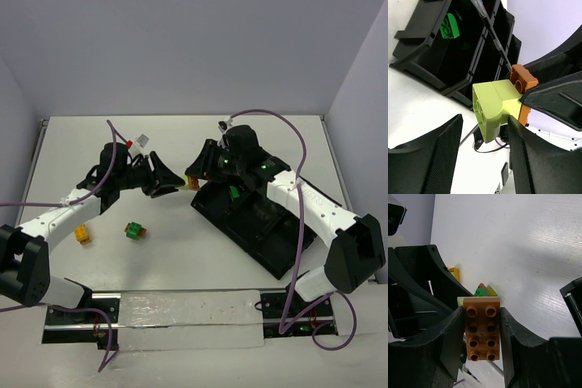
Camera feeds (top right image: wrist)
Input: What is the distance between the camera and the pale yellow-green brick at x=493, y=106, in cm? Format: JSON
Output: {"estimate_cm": 13.2}
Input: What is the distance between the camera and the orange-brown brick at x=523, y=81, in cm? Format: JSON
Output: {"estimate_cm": 13.6}
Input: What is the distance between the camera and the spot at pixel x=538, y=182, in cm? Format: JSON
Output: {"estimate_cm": 6.0}
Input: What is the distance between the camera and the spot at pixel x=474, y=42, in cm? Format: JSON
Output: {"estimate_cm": 33.4}
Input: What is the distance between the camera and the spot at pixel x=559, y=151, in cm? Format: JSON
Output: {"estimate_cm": 6.6}
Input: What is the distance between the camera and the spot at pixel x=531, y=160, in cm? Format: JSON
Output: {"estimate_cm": 6.3}
